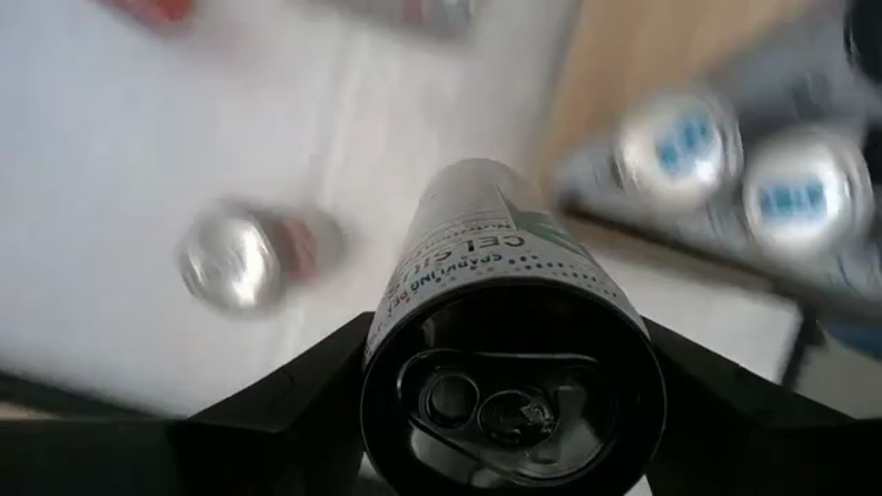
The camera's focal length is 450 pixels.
How far left or right of the fingertips is the silver can at (678, 139)? Measure in centimetres.
=> right: 8.7 cm
how far left or right do the fingers have to go to be in line with the slim can at (513, 391)
Measure in centimetres.
=> right: 0.2 cm
How far is it, along the gripper's heading, from the fingertips to the silver can at (678, 139)? Measure in centimetres.
=> approximately 9.3 cm
